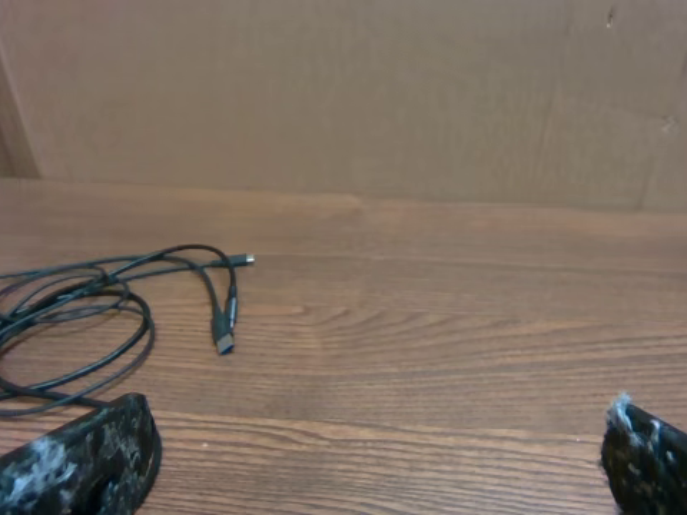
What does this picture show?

A coiled dark cable with plugs lies on the left of a brown wood-grain surface, with a plain brown panel behind it and two dark, scuffed gripper fingers at the lower corners.

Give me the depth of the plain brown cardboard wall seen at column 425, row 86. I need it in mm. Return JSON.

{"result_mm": 547}

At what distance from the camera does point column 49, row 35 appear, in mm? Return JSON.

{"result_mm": 584}

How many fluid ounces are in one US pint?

One US pint is 16 US fluid ounces.

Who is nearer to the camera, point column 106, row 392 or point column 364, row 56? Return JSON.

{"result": "point column 106, row 392"}

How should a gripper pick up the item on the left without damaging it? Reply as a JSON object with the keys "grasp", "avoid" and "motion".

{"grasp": "close gently around several loops of the cord at once", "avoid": "pulling on or bending the plug ends", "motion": "lift slowly so the loops do not snag or tangle"}

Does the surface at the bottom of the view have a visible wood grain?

Yes, it does.

